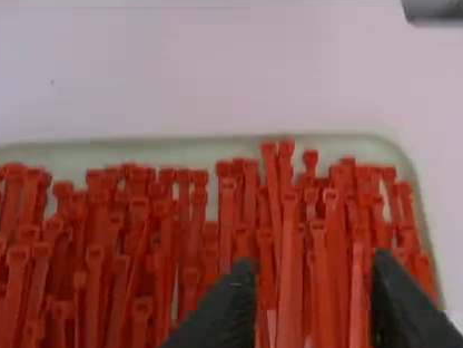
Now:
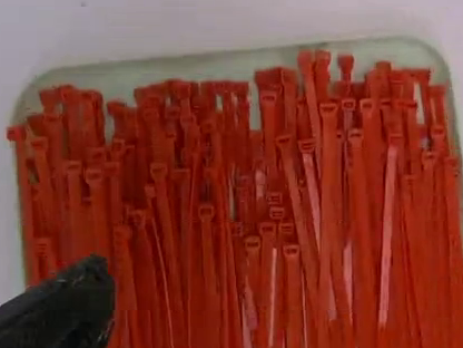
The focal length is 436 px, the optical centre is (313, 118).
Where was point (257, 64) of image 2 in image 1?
[220, 153]
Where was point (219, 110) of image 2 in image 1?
[174, 198]
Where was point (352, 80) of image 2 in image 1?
[316, 175]
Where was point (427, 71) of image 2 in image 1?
[393, 169]
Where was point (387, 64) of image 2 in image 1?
[352, 159]
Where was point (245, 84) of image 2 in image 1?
[204, 173]
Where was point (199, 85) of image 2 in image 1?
[157, 171]
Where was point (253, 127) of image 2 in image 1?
[208, 217]
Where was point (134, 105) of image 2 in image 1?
[83, 187]
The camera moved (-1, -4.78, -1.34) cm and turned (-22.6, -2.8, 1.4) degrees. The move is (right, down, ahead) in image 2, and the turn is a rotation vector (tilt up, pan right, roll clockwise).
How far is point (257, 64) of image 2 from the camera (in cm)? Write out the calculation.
Match in image 1: (220, 153)
Lens distortion: small
Without the rotation = (220, 153) rotated by (22.6, 2.8, -1.4) degrees = (237, -21)
Parallax in y = -21 - 64 = -85 px
Pixels from centre = -21 - 118 = -139 px
Depth = (focal length × move down - pixels from centre × move ahead) / parallax = (436 × (-4.78) - (-139) × (-1.34)) / (-85) = (-2084.08 - 186.26) / (-85) = -2270.34 / (-85) = 26.7 cm
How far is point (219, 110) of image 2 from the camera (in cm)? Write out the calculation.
Match in image 1: (174, 198)
Lens distortion: small
Without the rotation = (174, 198) rotated by (22.6, 2.8, -1.4) degrees = (197, 27)
Parallax in y = 27 - 110 = -83 px
Pixels from centre = 27 - 118 = -91 px
Depth = (focal length × move down - pixels from centre × move ahead) / parallax = (436 × (-4.78) - (-91) × (-1.34)) / (-83) = (-2084.08 - 121.94) / (-83) = -2206.02 / (-83) = 26.6 cm
